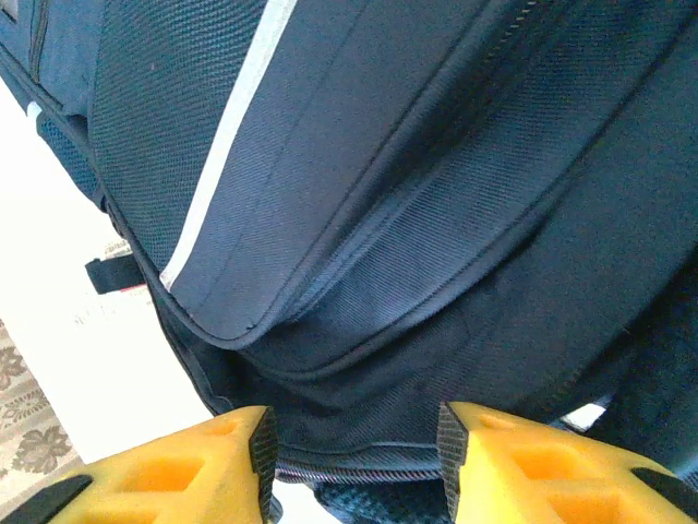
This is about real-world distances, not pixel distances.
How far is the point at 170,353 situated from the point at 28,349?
0.364m

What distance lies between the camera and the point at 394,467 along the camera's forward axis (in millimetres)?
108

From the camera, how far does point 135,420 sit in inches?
17.63

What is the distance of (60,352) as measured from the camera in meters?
0.508

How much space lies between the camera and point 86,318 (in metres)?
0.433

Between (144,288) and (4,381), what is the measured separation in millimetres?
481

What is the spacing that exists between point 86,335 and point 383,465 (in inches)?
17.55

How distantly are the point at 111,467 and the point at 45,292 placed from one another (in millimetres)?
512

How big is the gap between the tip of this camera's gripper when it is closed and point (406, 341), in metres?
0.028

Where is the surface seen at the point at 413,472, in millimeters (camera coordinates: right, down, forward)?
(16, 53, 107)

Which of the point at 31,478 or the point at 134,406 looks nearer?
the point at 134,406

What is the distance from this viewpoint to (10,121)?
388 millimetres

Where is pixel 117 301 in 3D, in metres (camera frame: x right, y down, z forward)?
(-0.213, 0.036, 0.384)

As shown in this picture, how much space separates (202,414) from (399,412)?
0.993 feet

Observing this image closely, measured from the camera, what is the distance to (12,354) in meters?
0.652

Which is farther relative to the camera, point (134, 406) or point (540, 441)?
point (134, 406)

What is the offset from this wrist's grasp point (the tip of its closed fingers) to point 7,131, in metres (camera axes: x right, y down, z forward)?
(-0.327, -0.158, 0.304)

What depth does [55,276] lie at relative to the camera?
1.459 ft

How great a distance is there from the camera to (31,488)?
0.609 m

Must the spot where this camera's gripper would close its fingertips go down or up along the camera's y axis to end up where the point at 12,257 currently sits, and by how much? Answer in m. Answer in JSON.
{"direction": "up", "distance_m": 0.041}

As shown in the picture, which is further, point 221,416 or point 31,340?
point 31,340

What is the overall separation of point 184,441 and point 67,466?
2.482 feet

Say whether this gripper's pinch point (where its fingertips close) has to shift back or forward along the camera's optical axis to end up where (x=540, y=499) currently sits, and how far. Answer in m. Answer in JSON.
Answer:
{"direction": "back", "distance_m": 0.036}

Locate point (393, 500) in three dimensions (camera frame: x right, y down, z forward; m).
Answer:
(0.012, 0.067, 0.119)

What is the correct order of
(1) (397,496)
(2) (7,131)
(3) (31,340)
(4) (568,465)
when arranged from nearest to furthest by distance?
(4) (568,465) < (1) (397,496) < (2) (7,131) < (3) (31,340)

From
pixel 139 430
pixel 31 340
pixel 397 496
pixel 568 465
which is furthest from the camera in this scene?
pixel 31 340

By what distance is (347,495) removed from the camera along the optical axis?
4.90 inches
